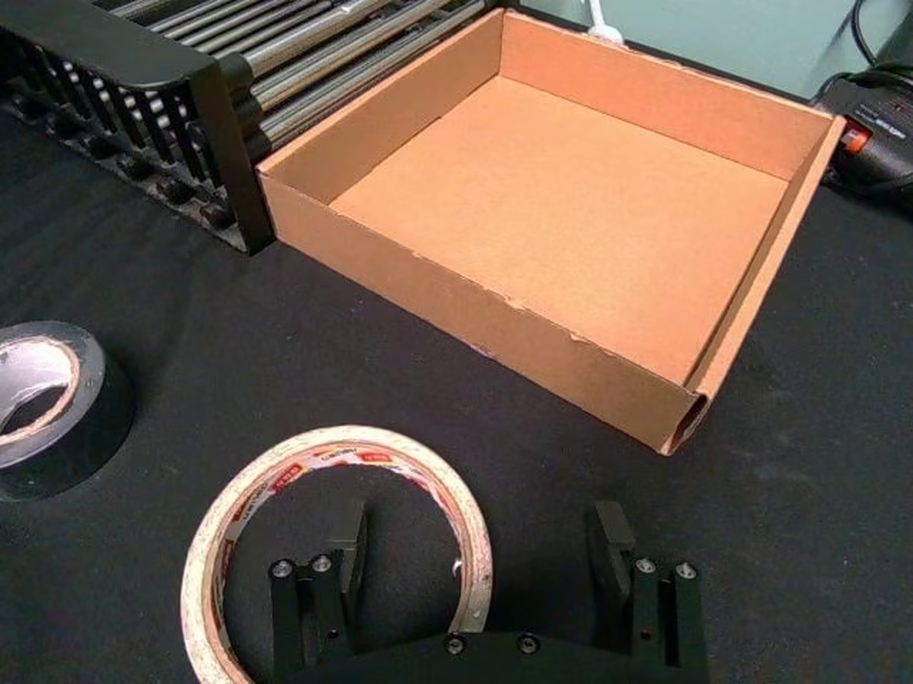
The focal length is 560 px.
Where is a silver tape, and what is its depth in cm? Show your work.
Location: (101, 416)
Edges: (67, 324), (67, 489)
Apparent span = 489 − 324 = 165 px
Real span ≈ 5.9 cm
Depth = focal length × real span ÷ apparent span = 560 × 5.9 ÷ 165 = 20.0 cm
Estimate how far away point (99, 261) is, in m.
0.258
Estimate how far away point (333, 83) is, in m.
0.260
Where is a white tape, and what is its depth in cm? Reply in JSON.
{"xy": [333, 453], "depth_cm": 19.8}
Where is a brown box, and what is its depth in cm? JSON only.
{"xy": [428, 275], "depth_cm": 21.4}
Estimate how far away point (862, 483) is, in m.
0.197
